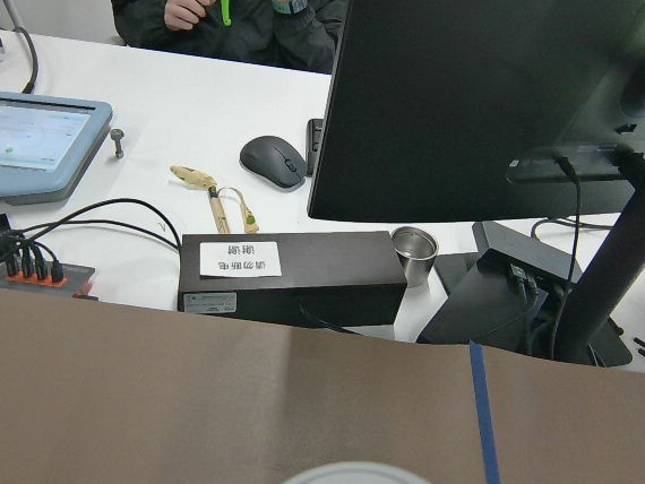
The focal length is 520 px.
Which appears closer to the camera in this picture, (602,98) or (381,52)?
(381,52)

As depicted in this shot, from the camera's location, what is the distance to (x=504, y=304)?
1.865 feet

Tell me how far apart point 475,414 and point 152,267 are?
0.38 metres

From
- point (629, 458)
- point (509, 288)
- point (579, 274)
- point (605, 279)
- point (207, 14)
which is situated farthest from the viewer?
point (207, 14)

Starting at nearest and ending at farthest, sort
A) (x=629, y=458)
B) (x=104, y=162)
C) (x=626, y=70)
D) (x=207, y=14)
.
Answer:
(x=629, y=458) < (x=626, y=70) < (x=104, y=162) < (x=207, y=14)

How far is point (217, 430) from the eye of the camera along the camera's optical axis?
1.182 feet

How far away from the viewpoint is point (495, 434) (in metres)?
0.38

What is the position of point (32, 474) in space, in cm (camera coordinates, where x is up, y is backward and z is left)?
(-14.6, -32.3, 18.2)

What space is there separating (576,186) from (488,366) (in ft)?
0.59

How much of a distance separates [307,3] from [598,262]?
81.4cm

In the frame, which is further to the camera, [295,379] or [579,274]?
[579,274]

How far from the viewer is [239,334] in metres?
0.42

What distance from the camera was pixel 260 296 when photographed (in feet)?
1.68

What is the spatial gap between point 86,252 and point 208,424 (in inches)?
12.90

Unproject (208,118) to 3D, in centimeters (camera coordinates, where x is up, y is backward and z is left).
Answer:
(20.1, -84.2, 18.4)

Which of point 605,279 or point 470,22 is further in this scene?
point 605,279

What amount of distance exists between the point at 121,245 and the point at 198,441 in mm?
331

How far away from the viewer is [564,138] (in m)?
0.46

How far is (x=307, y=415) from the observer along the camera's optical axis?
377 mm

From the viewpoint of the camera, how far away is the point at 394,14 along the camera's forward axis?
34.8cm

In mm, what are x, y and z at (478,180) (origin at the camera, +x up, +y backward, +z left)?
(56, -475, -140)

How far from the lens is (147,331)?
0.41 metres

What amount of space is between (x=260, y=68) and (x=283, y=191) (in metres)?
0.38
